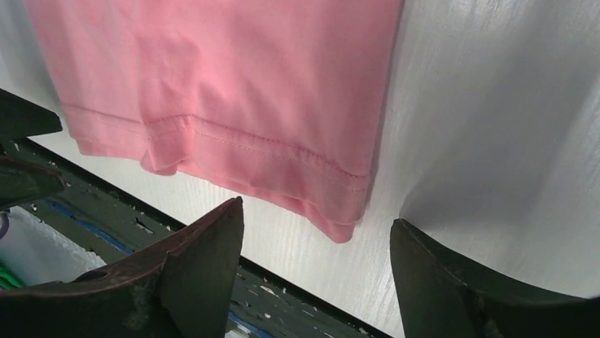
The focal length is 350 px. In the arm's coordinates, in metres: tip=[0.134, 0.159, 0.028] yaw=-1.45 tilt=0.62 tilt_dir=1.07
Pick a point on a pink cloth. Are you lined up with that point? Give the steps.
Pink cloth: pixel (220, 80)
Where the gripper would land if it went straight down: (325, 209)
Gap right in the image ≈ -0.056 m
Gap up in the image ≈ 0.050 m
Image right, in the arm's axes = (cos(yaw), sin(yaw)) = (cos(-1.45), sin(-1.45)) = (0.121, -0.993)
Image up, in the arm's axes = (-sin(yaw), cos(yaw)) = (0.993, 0.121)
Move = gap right * image right + gap up * image up = -0.056 * (0.121, -0.993) + 0.050 * (0.993, 0.121) = (0.043, 0.062) m
Goal = tip + move = (0.134, 0.159) + (0.043, 0.062) = (0.177, 0.221) m
Length of the move = sqrt(0.043^2 + 0.062^2) = 0.075 m
Lined up (within 0.02 m)? 0.075 >= 0.02, so no
